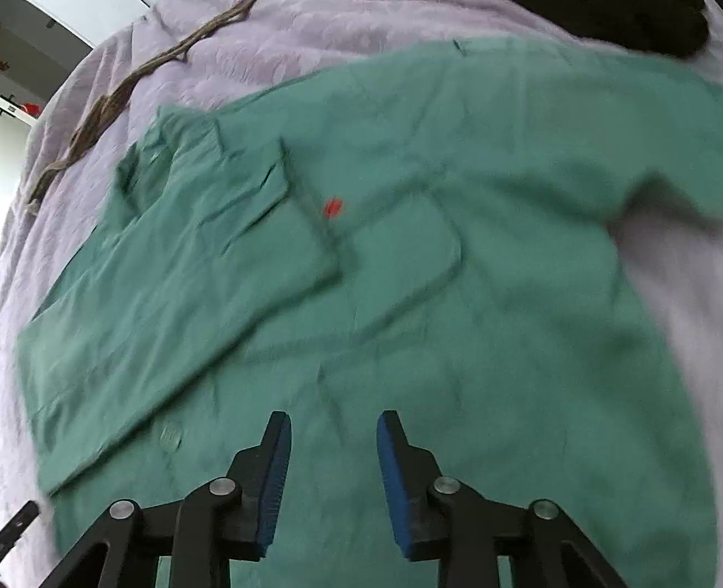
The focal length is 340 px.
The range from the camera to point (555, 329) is 5.2 inches.
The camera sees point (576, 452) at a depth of 4.3 inches.
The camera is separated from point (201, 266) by 8.1 inches.
